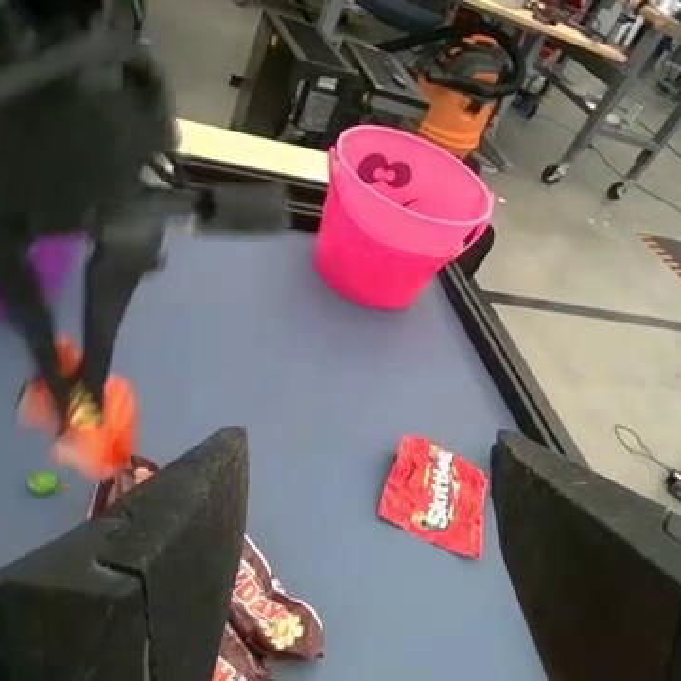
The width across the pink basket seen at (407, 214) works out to 12.1 cm.
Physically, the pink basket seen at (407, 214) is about 17.2 cm in length.
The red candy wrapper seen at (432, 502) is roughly 7.2 cm across.
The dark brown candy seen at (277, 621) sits 30.9 cm from the camera.
